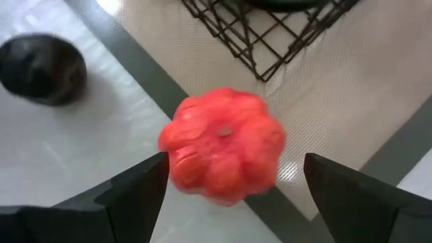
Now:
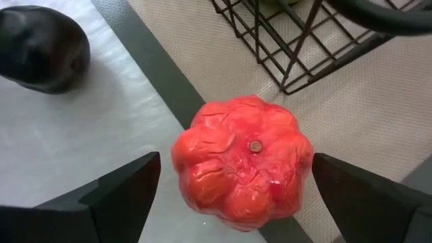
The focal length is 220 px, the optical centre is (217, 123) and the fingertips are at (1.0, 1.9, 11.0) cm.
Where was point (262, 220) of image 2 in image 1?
[237, 194]
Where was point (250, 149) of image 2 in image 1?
[221, 133]
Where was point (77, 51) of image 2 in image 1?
[74, 67]
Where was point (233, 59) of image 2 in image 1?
[213, 57]
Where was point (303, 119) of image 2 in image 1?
[281, 102]
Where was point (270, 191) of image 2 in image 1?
[240, 168]
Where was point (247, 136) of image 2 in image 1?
[218, 122]
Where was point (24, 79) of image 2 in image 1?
[32, 95]
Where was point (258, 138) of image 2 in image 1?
[228, 123]
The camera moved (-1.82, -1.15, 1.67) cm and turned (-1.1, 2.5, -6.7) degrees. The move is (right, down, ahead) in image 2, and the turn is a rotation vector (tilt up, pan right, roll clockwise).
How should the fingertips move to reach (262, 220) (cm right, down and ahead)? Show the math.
Same point in image 1: (237, 194)
Lens distortion: small
With the camera's turn undone = (237, 194) rotated by (1.1, -2.5, 6.7) degrees = (219, 190)
Shift in x = 219 - 262 = -43 px
Pixels from centre = 219 - 217 = 2 px
Depth = (focal length * move right - pixels from centre * move ahead) / shift = (220 * (-1.82) - 2 * 1.67) / (-43) = (-400.4 - 3.34) / (-43) = -403.74 / (-43) = 9.4 cm
Right of the camera = (x - centre x) * depth / focal length = (262 - 217) * 9.4 / 220 = 1.9 cm
Down from the camera = (y - centre y) * depth / focal length = (220 - 123) * 9.4 / 220 = 4.1 cm
Offset = (right, down, depth) - fingertips = (1.9, 4.1, 9.4) - (1.0, 1.9, 11.0) = (0.9, 2.2, -1.6) cm
Would closing now pinch that exact spot? maybe
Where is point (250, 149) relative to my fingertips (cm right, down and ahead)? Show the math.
Same point in image 1: (221, 133)
Lens distortion: small
With the camera's turn undone = (221, 133) rotated by (1.1, -2.5, 6.7) degrees = (210, 129)
Shift in x = 210 - 250 = -40 px
Pixels from centre = 210 - 217 = -7 px
Depth = (focal length * move right - pixels from centre * move ahead) / shift = (220 * (-1.82) - (-7) * 1.67) / (-40) = (-400.4 - (-11.69)) / (-40) = -388.71 / (-40) = 9.7 cm
Right of the camera = (x - centre x) * depth / focal length = (250 - 217) * 9.7 / 220 = 1.5 cm
Down from the camera = (y - centre y) * depth / focal length = (149 - 123) * 9.7 / 220 = 1.1 cm
Offset = (right, down, depth) - fingertips = (1.5, 1.1, 9.7) - (1.0, 1.9, 11.0) = (0.5, -0.8, -1.3) cm
Would closing now pinch that exact spot? maybe
